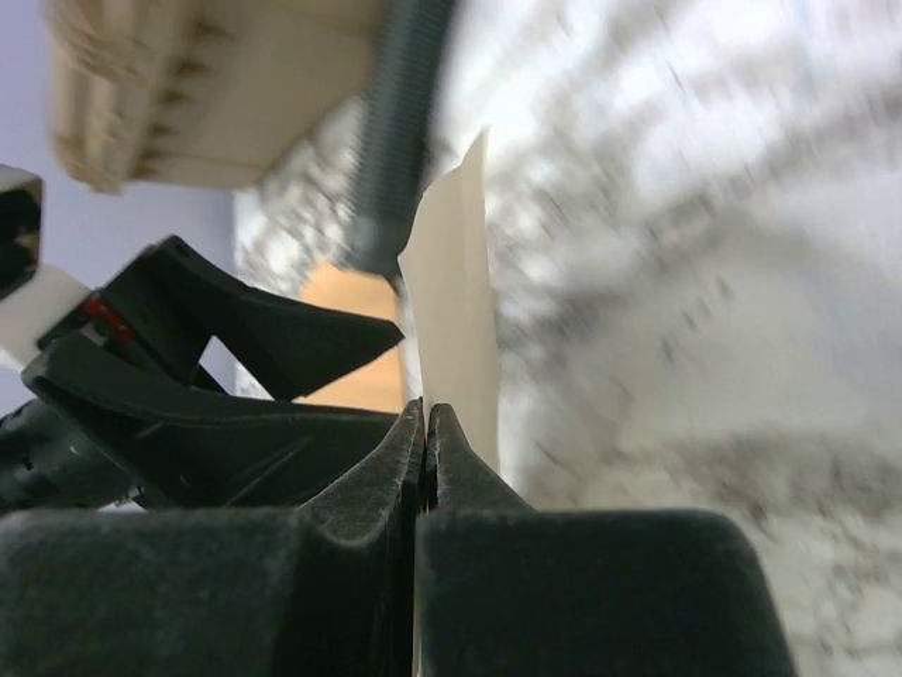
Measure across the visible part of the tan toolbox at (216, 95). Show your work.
Actual span ≈ 24.6 cm
Opposite edges: (52, 95), (346, 95)
Span in the image = 346 − 52 = 294 px
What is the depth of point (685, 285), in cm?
23.7
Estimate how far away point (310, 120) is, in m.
0.51
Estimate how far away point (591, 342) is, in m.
0.28
